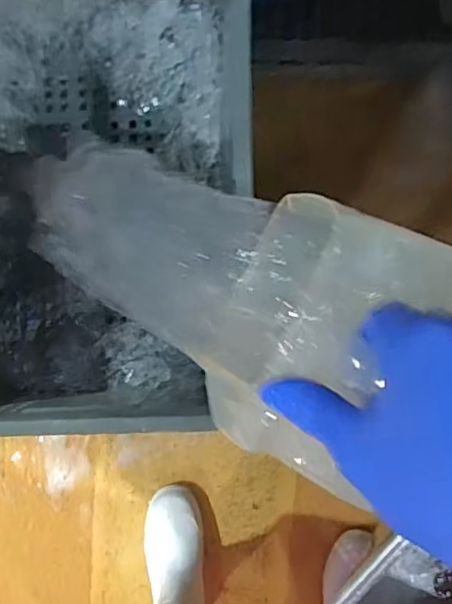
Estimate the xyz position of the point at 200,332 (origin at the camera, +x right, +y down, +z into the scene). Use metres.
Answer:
(-0.022, 0.027, 0.473)

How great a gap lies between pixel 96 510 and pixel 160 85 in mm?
701

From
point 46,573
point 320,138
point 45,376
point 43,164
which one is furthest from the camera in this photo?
point 320,138

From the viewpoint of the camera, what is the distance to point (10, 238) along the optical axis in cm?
79.3

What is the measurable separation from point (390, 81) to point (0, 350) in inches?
29.99

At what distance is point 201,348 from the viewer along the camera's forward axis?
464mm

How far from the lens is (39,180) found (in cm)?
68.7

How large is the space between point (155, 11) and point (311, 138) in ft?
1.454

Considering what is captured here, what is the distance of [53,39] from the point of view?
805 mm

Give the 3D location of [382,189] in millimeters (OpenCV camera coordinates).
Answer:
(264, -181, 1105)

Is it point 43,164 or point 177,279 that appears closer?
point 177,279

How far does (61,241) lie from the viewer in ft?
2.089

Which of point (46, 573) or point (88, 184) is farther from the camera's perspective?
point (46, 573)

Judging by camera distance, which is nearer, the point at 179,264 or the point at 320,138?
the point at 179,264

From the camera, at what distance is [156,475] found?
1.037 meters

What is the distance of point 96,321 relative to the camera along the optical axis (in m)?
0.782

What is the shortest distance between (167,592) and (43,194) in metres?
0.674

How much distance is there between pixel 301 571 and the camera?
3.437ft

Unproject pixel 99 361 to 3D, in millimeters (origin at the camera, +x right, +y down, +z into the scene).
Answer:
(-170, 83, 782)

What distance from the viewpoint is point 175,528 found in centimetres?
97.4

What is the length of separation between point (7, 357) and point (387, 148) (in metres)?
0.719

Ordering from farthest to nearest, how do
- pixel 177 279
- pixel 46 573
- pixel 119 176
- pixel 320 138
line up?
pixel 320 138
pixel 46 573
pixel 119 176
pixel 177 279

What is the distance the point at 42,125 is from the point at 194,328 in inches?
17.98
